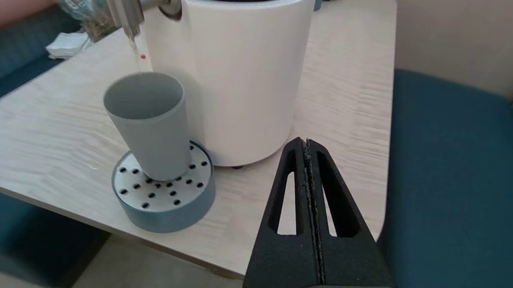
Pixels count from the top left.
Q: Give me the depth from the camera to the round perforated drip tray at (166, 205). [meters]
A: 0.326 meters.
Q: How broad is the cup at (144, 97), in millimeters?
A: 70 millimeters.
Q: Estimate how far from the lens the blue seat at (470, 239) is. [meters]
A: 0.721 meters.
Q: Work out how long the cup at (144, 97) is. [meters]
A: 0.122 meters.
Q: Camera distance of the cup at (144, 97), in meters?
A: 0.311 meters.
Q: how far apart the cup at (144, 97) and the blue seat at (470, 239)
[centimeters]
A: 80.8 centimeters.
